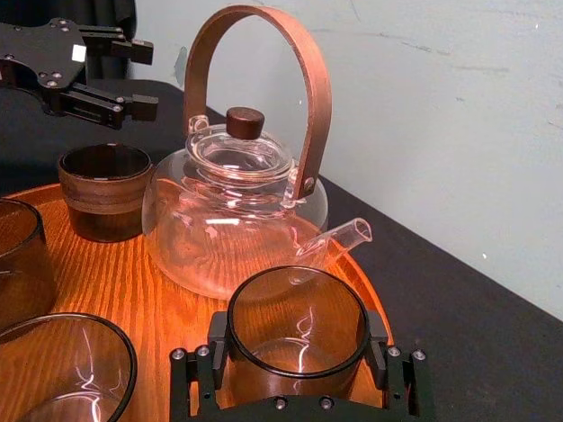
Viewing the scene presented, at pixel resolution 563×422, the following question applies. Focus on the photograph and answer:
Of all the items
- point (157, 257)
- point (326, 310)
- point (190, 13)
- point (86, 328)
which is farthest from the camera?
point (190, 13)

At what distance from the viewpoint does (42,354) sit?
16.1cm

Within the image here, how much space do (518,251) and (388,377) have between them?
257 millimetres

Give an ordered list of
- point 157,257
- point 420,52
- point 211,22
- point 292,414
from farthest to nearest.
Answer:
point 420,52 > point 157,257 > point 211,22 > point 292,414

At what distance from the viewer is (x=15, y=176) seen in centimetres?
36.6

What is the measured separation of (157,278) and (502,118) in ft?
1.067

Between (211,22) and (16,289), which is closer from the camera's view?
(16,289)

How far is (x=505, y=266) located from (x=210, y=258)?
11.22 inches

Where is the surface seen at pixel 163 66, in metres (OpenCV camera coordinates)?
(-0.265, -0.325, 0.796)

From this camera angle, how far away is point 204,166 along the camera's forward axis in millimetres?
241

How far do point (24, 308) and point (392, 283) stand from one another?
0.272m

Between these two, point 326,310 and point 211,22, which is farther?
point 211,22

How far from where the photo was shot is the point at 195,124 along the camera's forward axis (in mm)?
285

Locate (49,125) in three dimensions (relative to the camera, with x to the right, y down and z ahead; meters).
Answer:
(-0.322, -0.119, 0.492)

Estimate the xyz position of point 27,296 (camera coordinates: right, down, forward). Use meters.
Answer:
(-0.150, 0.050, 0.207)

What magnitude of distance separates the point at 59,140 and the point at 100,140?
0.047m

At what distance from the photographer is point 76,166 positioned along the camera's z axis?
0.970 feet

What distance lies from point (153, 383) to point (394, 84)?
360 millimetres

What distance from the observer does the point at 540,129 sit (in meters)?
0.296

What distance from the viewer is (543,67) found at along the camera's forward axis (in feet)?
0.938

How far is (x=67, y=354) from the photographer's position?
0.546ft

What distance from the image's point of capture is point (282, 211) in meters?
0.238

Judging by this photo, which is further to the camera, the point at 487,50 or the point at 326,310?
the point at 487,50
